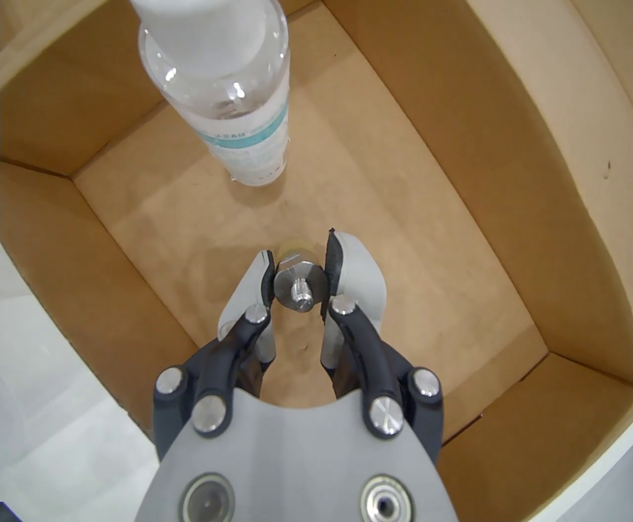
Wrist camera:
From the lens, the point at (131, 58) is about 0.108 m away.
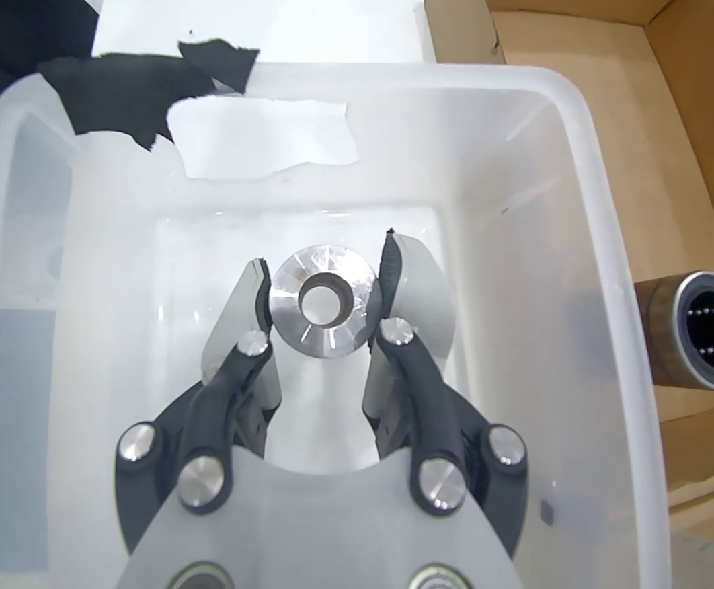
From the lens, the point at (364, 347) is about 0.185 m away.
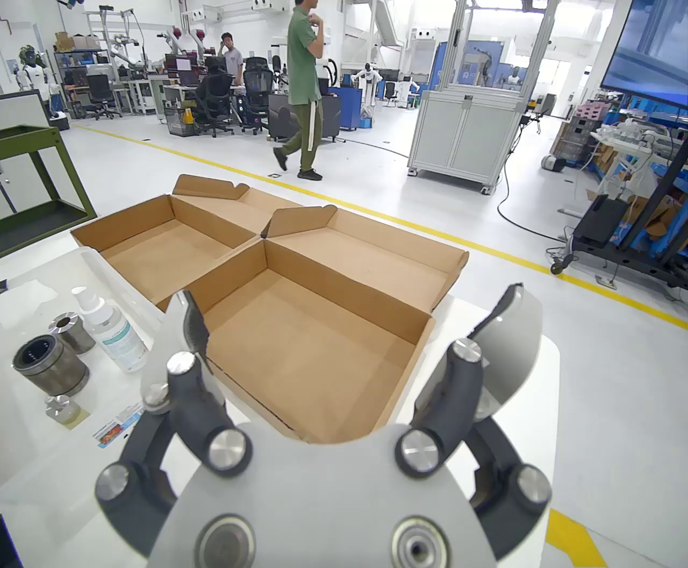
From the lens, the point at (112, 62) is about 4.307 m away.
